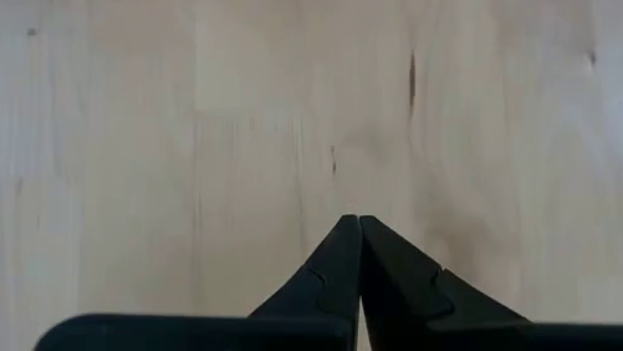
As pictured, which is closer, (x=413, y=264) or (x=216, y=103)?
(x=413, y=264)

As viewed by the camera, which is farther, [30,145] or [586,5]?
[586,5]

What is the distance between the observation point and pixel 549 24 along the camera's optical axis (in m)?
0.188

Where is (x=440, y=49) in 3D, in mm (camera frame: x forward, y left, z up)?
(183, -59, 58)

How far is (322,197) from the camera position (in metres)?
0.172

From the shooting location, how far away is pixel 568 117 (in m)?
0.183

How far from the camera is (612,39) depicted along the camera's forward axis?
18.9 centimetres

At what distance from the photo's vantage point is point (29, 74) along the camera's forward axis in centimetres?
17.1

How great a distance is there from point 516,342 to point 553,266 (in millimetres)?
164

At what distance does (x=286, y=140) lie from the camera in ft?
0.571

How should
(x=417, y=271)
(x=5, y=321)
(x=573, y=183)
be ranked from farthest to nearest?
(x=573, y=183) > (x=5, y=321) > (x=417, y=271)

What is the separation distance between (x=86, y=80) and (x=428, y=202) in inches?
6.19

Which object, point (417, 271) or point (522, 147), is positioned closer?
point (417, 271)

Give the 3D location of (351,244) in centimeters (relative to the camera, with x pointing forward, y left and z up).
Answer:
(8.6, -0.8, -1.5)

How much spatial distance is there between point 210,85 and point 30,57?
0.080 m

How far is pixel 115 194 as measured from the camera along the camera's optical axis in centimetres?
16.7

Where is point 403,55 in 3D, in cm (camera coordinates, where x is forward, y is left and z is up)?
(18.2, -4.2, 5.5)

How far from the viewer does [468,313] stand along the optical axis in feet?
0.194

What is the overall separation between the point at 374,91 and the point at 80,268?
0.473 ft

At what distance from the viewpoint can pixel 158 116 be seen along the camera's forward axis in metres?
0.172

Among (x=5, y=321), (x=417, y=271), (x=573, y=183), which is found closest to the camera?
(x=417, y=271)

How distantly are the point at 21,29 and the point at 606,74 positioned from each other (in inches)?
10.50
